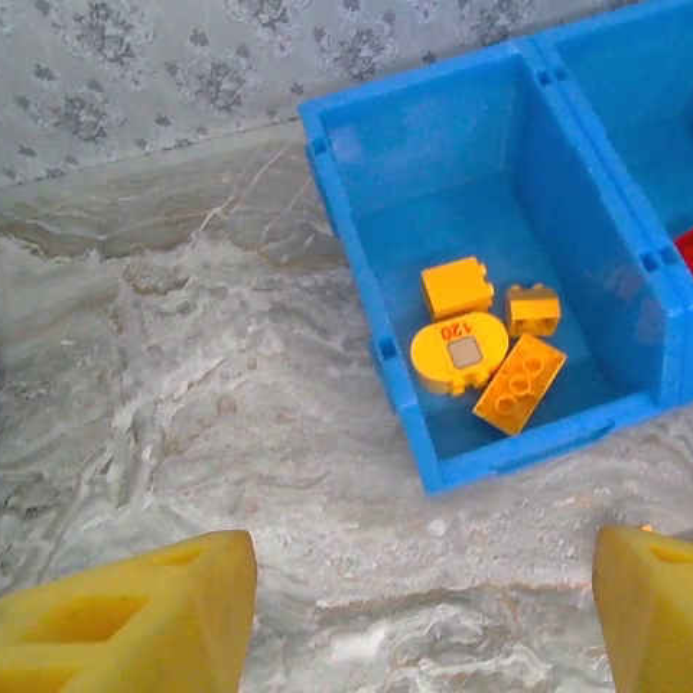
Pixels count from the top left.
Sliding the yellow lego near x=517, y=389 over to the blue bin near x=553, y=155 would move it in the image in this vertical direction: up.
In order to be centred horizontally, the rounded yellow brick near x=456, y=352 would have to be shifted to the left.
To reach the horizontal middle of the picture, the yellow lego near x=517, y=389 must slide left.
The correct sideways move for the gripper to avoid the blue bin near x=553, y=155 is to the left.
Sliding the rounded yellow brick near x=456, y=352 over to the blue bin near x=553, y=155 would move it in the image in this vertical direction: up.
